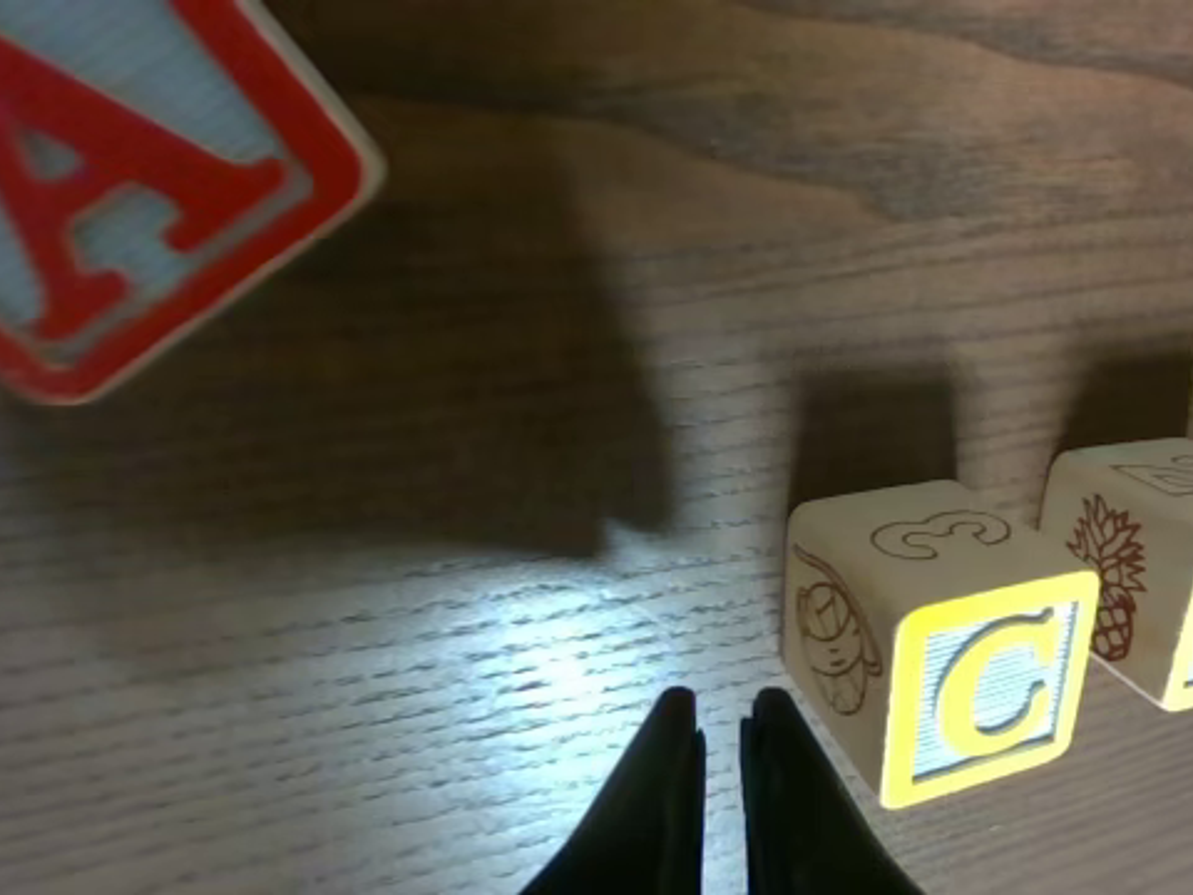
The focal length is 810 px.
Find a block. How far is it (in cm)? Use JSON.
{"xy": [940, 605], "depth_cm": 9.2}
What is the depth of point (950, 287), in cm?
11.4
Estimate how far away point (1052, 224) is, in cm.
11.6
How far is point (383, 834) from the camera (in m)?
0.112
